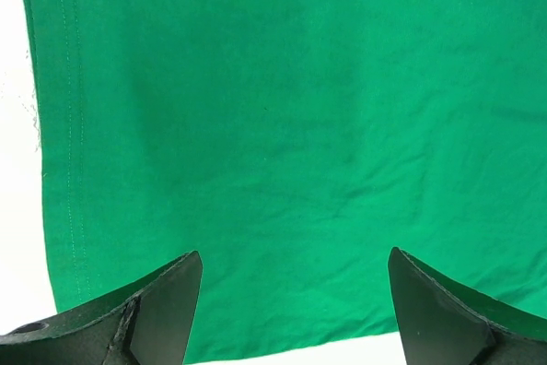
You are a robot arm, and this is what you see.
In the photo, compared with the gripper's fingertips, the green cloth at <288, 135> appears higher.
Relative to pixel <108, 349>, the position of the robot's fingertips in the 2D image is higher.
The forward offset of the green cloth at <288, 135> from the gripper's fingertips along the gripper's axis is 12.0 cm.
